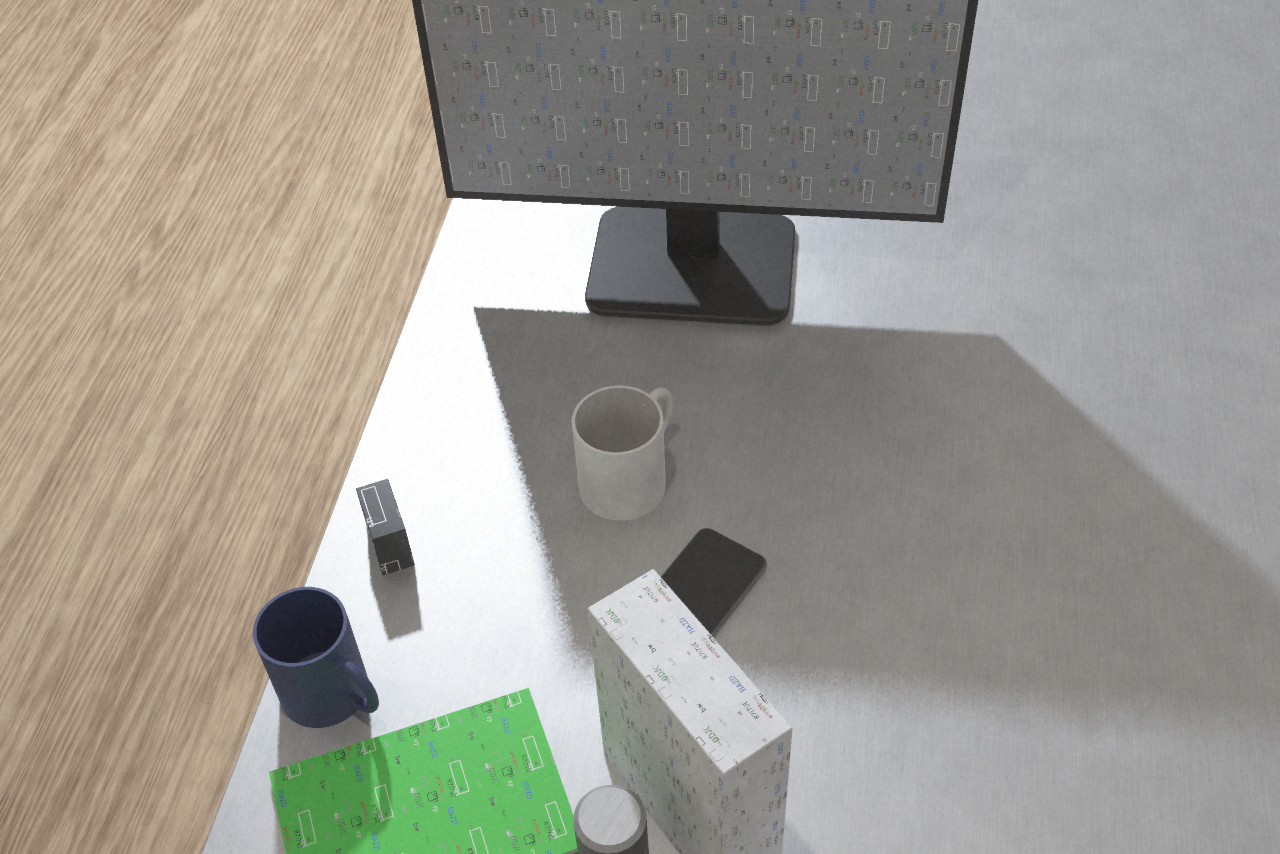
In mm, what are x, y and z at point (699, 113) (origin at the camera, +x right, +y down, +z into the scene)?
(59, -310, 1472)

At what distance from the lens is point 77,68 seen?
3.037 meters

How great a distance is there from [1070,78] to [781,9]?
1.997 feet

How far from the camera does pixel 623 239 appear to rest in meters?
1.655

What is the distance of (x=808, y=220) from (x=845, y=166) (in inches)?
7.14

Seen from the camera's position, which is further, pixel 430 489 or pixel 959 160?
pixel 959 160

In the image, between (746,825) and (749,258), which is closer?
(746,825)

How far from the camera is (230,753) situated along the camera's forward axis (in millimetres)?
2010

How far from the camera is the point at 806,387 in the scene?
151.6 centimetres

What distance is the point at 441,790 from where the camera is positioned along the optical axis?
122.8 centimetres

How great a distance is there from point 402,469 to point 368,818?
37.4 centimetres

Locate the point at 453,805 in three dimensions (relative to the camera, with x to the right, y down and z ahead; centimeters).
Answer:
(-15.2, 30.9, 121.9)

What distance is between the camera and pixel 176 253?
266.3 centimetres

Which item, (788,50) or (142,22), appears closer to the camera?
(788,50)

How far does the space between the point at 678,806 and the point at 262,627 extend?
0.383 m

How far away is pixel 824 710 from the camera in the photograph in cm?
127.6

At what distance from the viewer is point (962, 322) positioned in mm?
1568
